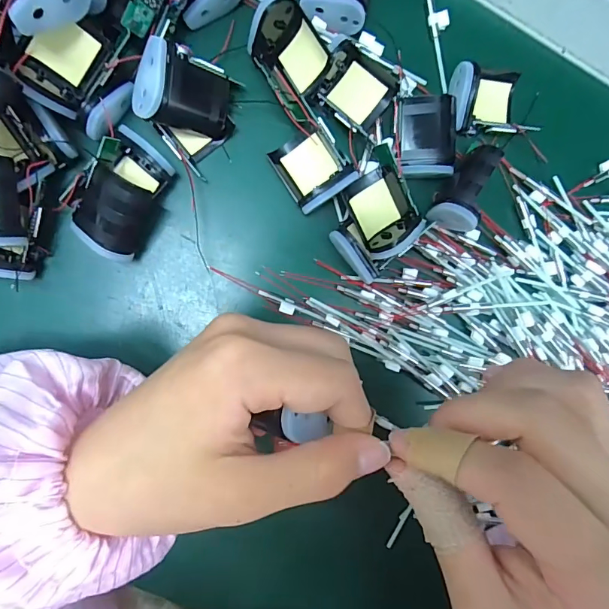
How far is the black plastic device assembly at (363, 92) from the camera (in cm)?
23.6
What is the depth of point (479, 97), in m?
0.232
